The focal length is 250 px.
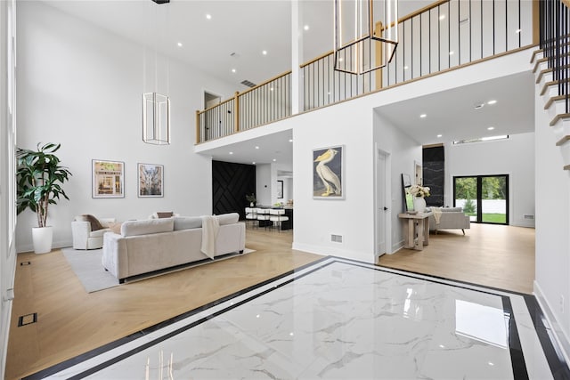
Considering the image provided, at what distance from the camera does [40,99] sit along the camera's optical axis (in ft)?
18.1

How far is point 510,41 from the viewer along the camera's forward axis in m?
6.49

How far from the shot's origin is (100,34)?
253 inches

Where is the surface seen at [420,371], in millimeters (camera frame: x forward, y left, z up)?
(1715, -914, -1223)

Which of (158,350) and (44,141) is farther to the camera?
(44,141)

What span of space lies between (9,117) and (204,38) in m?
5.32

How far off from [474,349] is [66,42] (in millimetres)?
8941

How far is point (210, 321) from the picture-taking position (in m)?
2.38

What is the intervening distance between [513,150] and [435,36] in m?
5.39

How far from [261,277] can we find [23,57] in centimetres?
674

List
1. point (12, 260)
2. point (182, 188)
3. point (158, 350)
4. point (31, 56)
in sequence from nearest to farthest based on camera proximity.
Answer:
point (158, 350) → point (12, 260) → point (31, 56) → point (182, 188)

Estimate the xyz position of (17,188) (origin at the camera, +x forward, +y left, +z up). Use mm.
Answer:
(5059, 5316, 35)

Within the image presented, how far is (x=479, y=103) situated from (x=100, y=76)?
8227 mm

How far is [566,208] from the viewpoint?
6.31 feet

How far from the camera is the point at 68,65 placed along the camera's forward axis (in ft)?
19.4

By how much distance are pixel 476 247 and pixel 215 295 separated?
5.46 m

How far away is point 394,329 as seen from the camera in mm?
2223

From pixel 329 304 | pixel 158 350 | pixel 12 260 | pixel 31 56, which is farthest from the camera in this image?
pixel 31 56

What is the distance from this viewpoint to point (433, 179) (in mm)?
10797

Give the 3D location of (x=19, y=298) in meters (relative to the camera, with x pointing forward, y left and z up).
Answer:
(2.97, 3.10, -1.27)

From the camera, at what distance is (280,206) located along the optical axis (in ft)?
29.9

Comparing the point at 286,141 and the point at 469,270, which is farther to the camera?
the point at 286,141

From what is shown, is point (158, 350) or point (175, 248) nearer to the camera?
point (158, 350)
